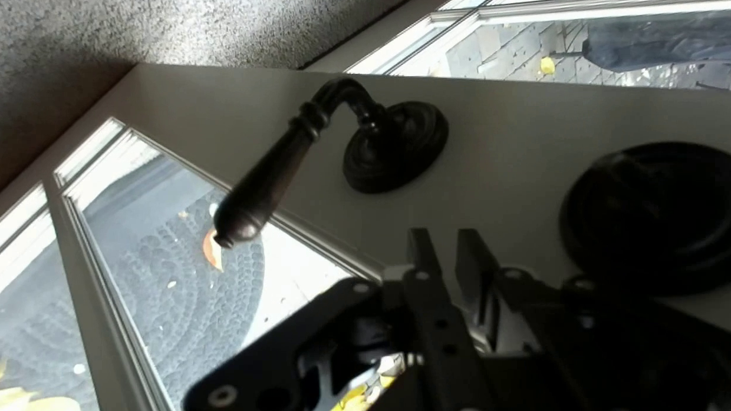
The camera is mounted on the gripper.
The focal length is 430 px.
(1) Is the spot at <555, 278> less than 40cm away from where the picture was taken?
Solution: yes
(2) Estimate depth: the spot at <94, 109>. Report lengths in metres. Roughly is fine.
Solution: 0.86m
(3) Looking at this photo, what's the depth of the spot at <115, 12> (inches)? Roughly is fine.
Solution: 34in
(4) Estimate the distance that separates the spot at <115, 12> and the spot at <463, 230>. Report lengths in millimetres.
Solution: 974mm
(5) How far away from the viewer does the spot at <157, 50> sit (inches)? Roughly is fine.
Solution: 37in
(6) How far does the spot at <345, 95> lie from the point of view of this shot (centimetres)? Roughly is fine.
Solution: 22cm
